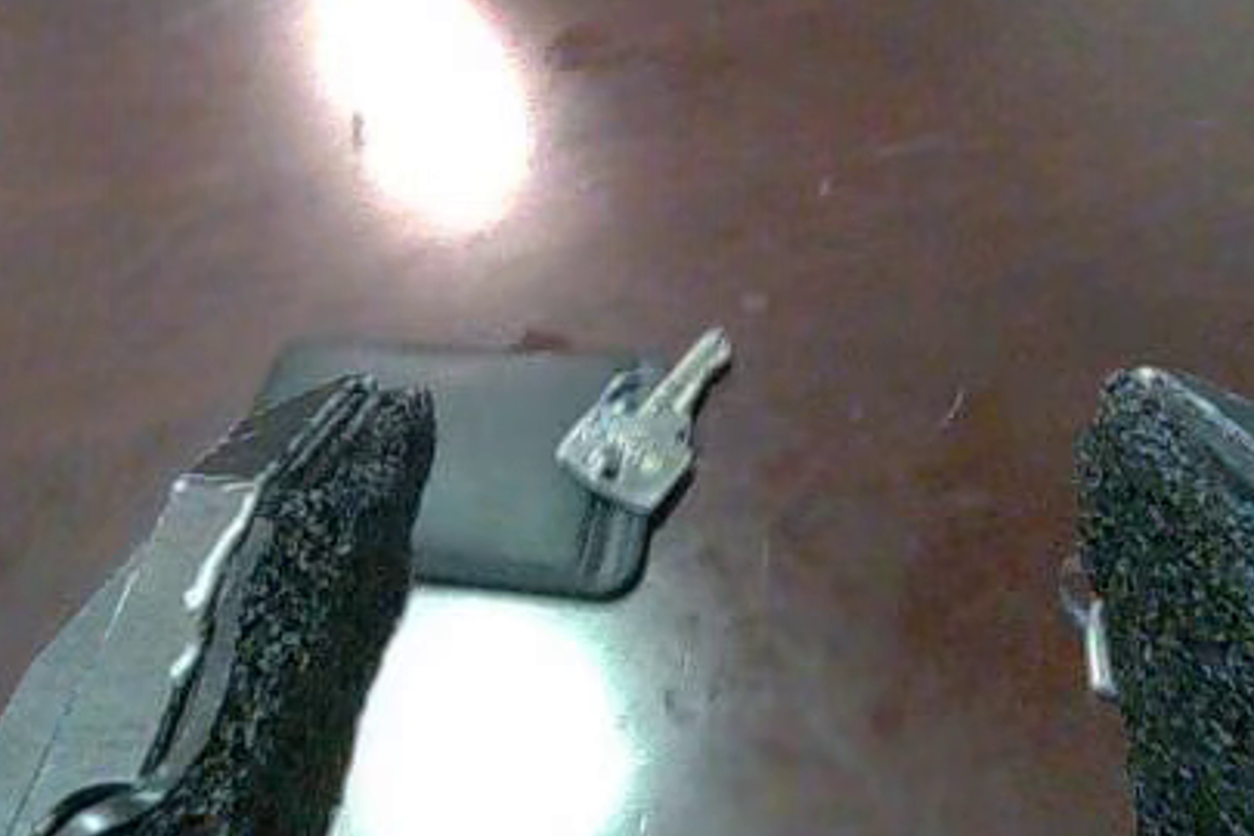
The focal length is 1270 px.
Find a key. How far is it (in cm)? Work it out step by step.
Position in the image: (623, 453)
Edges: (618, 379), (688, 440)
Span in pixels = sqrt((688 - 618)**2 + (440 - 379)**2) = 93 px
Real span ~ 2.2 cm
Depth = focal length * real span / span in pixels = 1270 * 2.2 / 93 = 30.0 cm
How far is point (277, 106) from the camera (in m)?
0.411
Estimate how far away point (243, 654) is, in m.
0.076
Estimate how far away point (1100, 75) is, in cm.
36.1
